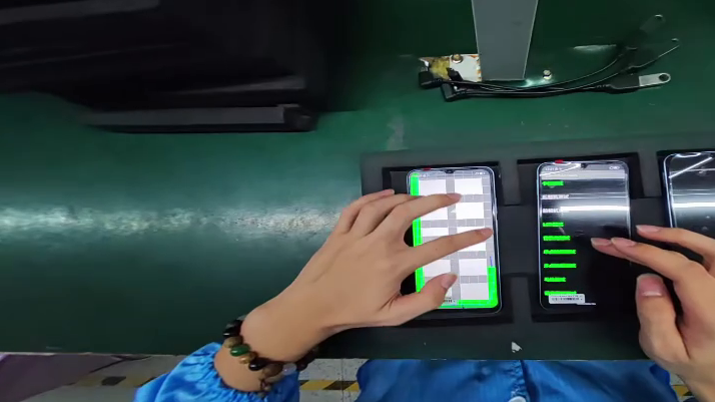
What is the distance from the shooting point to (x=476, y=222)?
0.845 ft

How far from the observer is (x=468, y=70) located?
0.957ft

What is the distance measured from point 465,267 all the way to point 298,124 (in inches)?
9.47

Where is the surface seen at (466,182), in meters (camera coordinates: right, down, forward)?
(0.092, -0.022, 0.262)

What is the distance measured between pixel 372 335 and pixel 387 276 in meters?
0.10

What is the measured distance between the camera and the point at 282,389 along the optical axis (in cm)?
28.2

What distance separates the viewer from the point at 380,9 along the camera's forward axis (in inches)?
12.91

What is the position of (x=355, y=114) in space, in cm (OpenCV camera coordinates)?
(0.2, -11.2, 33.7)

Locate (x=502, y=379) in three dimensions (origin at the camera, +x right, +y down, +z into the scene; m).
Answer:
(0.133, 0.231, 0.265)

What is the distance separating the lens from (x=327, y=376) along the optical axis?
4.103ft

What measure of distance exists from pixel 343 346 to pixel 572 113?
1.181 feet

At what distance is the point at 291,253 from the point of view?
35.7 cm

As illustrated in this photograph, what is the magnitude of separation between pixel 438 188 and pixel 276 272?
0.675ft

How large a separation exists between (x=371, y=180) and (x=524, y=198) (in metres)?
0.14

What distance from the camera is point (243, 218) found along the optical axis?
0.38m

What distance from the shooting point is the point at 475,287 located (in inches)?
9.92

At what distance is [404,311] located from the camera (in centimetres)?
22.6

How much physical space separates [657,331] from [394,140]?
294 millimetres
